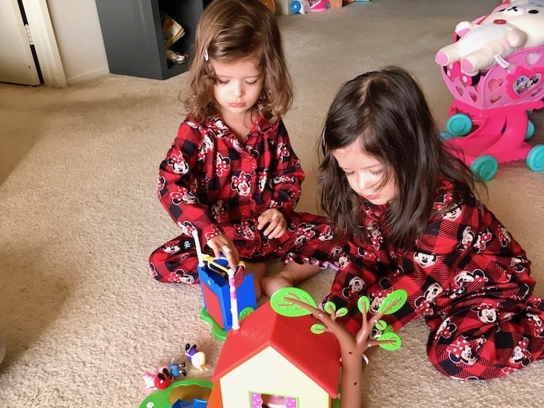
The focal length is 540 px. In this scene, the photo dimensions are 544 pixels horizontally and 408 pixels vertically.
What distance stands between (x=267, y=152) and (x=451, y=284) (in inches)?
16.9

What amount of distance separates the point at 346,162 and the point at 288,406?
349mm

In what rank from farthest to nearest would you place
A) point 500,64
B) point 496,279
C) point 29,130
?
point 29,130, point 500,64, point 496,279

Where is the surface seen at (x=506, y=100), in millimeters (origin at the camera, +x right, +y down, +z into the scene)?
(578, -255, 1336)

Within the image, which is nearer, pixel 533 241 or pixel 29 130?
pixel 533 241

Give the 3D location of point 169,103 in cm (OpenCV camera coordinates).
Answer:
(-36, -35, 188)

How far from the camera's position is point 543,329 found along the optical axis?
2.78 ft

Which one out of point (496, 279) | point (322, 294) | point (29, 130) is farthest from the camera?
point (29, 130)

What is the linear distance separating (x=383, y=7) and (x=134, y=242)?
237cm

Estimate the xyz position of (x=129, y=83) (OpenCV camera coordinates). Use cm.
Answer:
(-55, -46, 208)

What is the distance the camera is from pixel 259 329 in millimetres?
686

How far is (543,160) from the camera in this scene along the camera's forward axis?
1358mm

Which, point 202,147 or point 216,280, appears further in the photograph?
point 202,147

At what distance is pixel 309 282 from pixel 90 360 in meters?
0.42

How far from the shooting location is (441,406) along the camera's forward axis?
78 cm

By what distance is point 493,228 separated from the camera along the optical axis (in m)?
0.87

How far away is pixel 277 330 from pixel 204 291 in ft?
1.04

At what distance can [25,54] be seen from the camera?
2.03 meters

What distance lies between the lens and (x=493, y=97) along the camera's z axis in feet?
4.36

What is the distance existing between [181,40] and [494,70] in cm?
139

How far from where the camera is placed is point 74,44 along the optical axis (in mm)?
2098

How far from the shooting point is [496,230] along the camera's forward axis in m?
0.88

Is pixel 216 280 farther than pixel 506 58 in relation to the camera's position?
No
